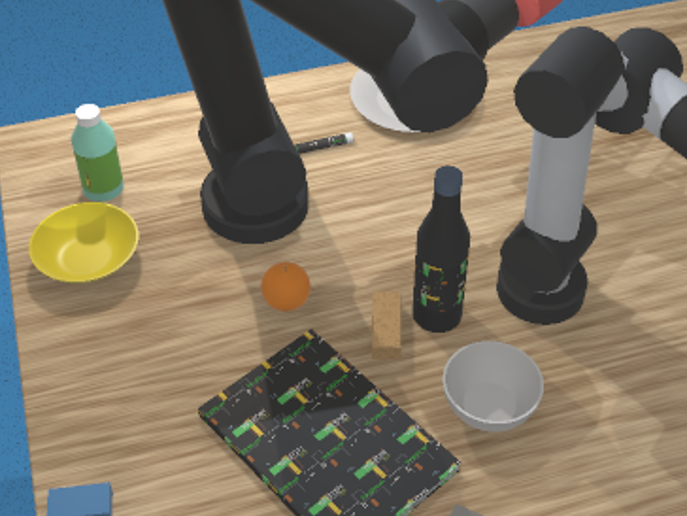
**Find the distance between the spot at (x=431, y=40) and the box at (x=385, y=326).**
Just about 0.35 m.

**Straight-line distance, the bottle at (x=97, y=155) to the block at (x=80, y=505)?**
Around 0.47 m, point to point.

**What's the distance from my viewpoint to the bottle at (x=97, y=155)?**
Close to 1.46 m.

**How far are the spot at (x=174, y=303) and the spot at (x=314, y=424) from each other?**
~0.25 m

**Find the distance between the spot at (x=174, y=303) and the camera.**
Around 1.41 m.

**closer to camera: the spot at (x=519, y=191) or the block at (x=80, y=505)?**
I'd say the block at (x=80, y=505).

